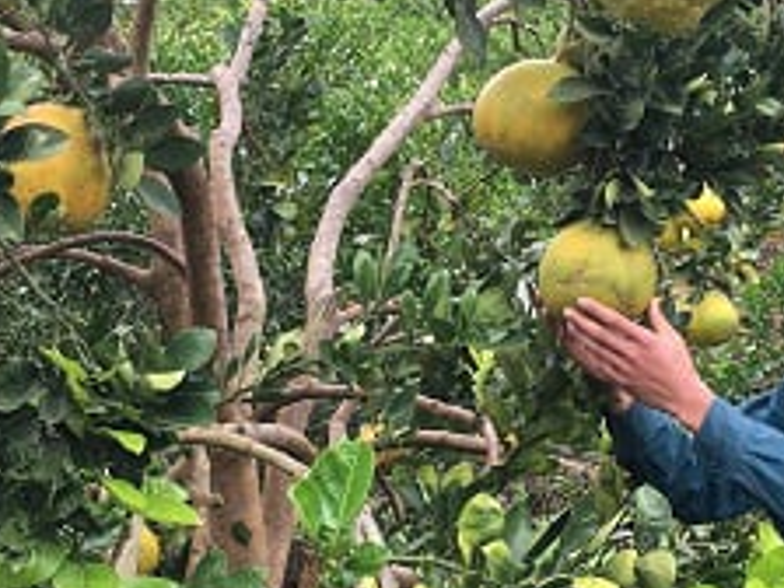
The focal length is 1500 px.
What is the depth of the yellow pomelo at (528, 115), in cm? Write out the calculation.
Opposite edges: (471, 115), (585, 115)
Physical span ~ 11.5 cm
Span in the image = 585 - 471 = 114 px
Distance from the camera = focal length * physical span / span in the image = 1500 * 11.5 / 114 = 151.3 cm
